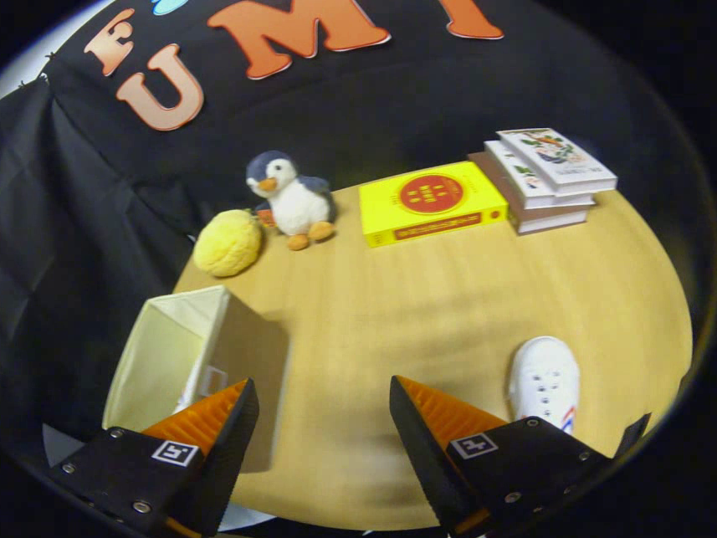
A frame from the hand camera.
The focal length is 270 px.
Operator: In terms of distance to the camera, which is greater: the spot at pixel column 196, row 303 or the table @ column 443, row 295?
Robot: table @ column 443, row 295
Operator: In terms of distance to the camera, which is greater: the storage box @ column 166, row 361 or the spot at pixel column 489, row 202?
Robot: spot at pixel column 489, row 202
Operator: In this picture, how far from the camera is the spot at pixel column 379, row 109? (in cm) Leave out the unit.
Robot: 56.9
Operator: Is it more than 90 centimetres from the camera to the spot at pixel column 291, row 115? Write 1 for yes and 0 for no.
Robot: 0
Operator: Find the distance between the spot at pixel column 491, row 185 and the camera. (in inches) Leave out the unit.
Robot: 18.9
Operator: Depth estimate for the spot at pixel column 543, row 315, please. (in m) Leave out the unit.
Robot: 0.324
